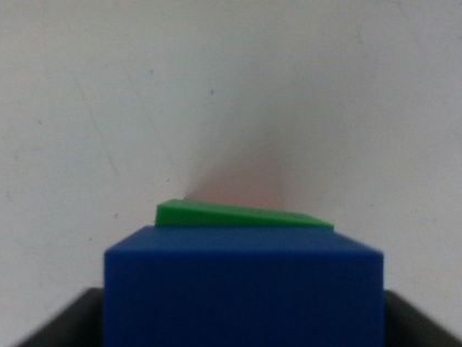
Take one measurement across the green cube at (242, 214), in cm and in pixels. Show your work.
Physical span: about 7.2 cm
Edges: (156, 213), (312, 216)
Span in the image = sqrt((312 - 156)^2 + (216 - 213)^2) = 156 px
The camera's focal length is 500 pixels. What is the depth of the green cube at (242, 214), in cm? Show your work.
Depth = focal length * physical span / span in the image = 500 * 7.2 / 156 = 23.1 cm
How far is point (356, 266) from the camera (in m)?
0.10
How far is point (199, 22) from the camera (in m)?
0.23
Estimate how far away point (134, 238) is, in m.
0.17
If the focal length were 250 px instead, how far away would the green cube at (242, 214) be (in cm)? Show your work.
Depth = focal length * physical span / span in the image = 250 * 7.2 / 156 = 11.5 cm
